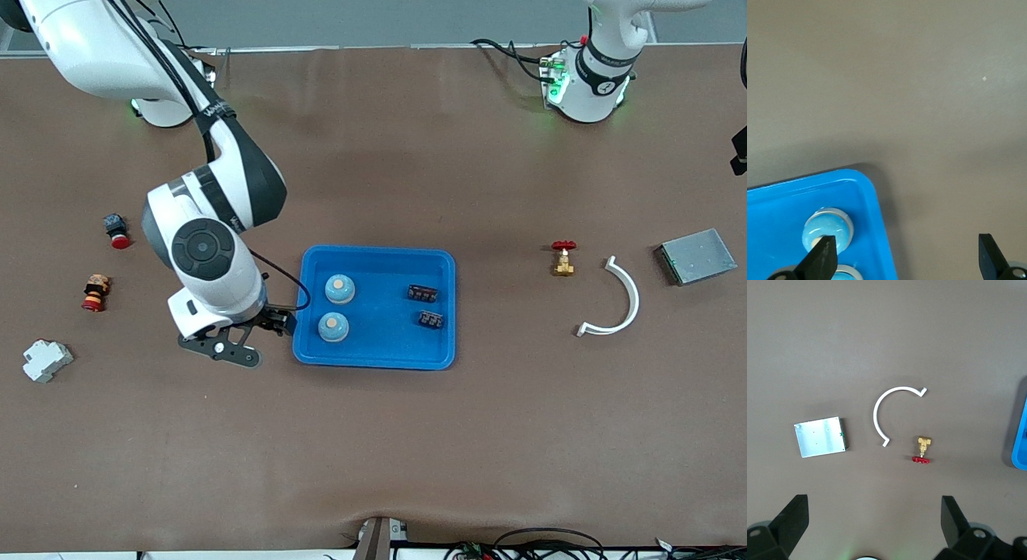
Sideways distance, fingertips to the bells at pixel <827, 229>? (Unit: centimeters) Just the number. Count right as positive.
-10.8
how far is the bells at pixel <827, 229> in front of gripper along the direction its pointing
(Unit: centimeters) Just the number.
13.3
